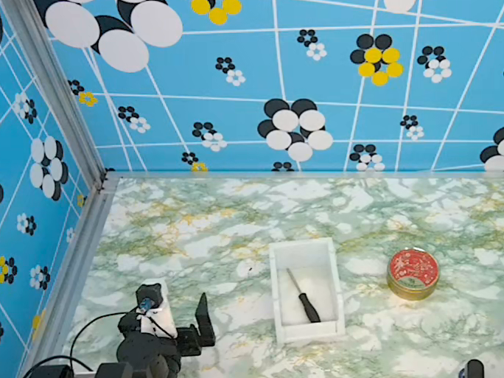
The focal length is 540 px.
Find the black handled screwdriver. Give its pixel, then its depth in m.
(313, 316), 0.983 m
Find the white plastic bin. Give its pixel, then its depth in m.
(298, 267), 1.095 m
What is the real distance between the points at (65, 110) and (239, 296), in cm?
51.9
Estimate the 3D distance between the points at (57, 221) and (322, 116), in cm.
60.4
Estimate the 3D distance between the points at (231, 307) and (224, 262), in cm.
10.5
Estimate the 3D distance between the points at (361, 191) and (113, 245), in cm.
53.3
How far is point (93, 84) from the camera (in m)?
1.077
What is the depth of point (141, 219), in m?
1.153
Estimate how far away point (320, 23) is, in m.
0.990
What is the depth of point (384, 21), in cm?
98.9
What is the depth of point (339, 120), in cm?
116.9
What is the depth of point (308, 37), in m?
1.016
